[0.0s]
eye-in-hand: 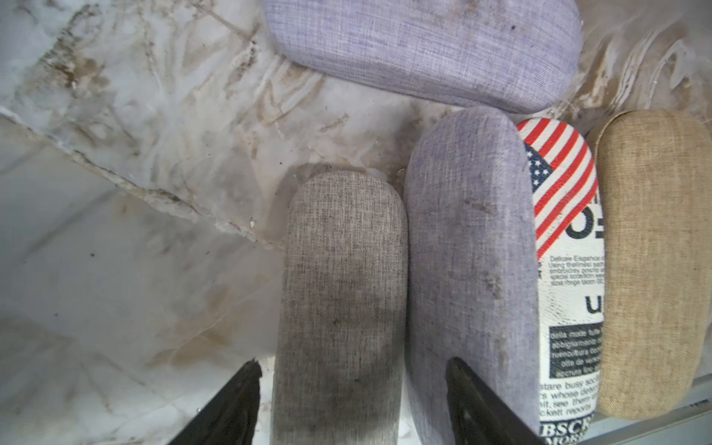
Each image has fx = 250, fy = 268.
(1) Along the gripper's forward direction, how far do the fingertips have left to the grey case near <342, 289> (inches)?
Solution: Something like 0.9in.
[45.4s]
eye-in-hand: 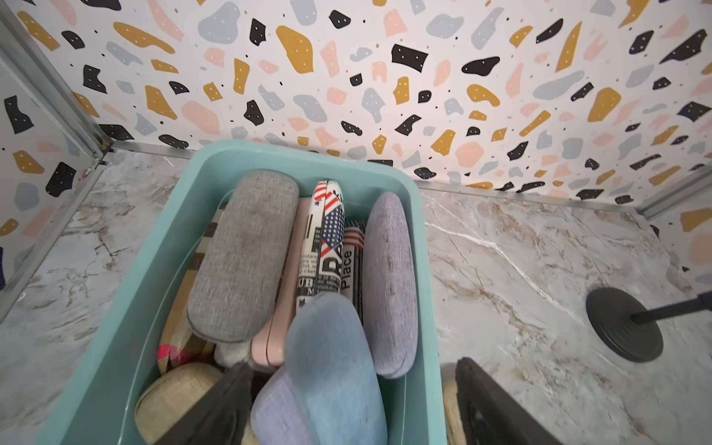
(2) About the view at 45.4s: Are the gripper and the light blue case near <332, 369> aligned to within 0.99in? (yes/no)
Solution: No.
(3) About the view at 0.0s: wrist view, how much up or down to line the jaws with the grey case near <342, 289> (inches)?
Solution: Offset is 0.8in up.
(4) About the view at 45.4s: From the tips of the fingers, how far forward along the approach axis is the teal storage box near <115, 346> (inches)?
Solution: Close to 2.0in.
